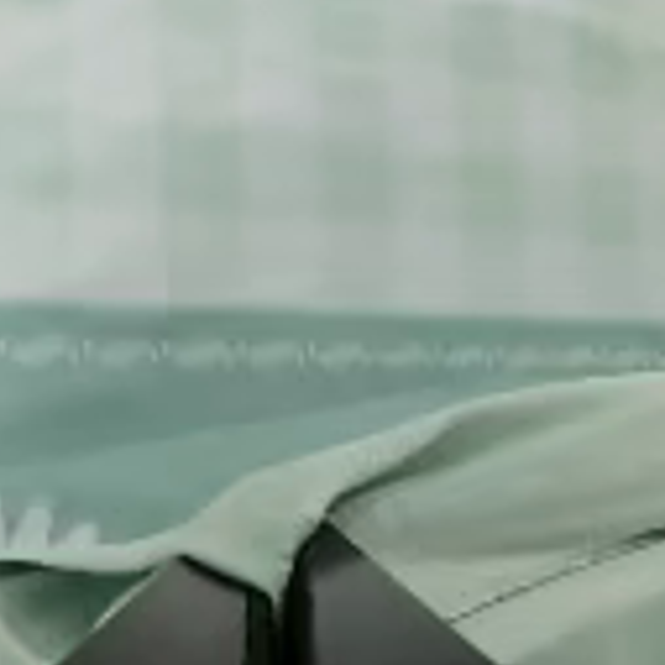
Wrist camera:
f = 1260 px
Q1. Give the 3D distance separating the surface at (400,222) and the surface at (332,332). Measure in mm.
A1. I'd say 66 mm.

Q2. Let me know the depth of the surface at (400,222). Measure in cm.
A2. Looks like 58.3 cm.

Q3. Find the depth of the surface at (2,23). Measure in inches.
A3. Estimated at 19.6 in.

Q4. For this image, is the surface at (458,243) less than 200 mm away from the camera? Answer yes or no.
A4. no

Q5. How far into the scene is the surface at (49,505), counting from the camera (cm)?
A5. About 47.5 cm.

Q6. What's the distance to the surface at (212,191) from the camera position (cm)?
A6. 53.4 cm.

